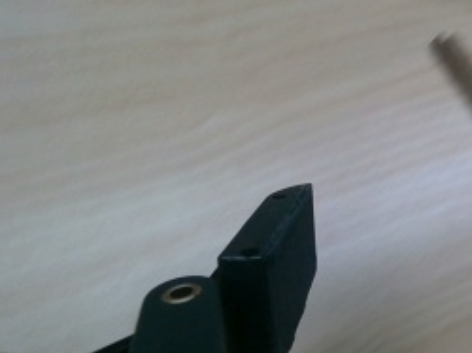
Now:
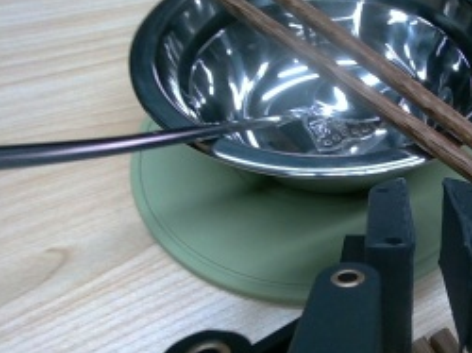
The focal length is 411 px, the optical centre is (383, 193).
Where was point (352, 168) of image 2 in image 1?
out of view
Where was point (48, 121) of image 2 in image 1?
out of view
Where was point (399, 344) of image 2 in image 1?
on the gripper
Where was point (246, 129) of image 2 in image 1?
out of view
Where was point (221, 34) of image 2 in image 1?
out of view
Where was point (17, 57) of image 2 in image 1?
out of view
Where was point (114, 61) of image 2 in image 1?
out of view
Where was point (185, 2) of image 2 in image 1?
out of view
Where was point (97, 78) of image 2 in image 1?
out of view
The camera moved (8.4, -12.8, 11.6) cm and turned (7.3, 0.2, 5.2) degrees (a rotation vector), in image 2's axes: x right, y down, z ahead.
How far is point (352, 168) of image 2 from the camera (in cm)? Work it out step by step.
Same point in image 1: out of view, so can't triangulate
Depth: about 10.2 cm
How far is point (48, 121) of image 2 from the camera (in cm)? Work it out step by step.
Same point in image 1: out of view, so can't triangulate
Depth: about 18.5 cm
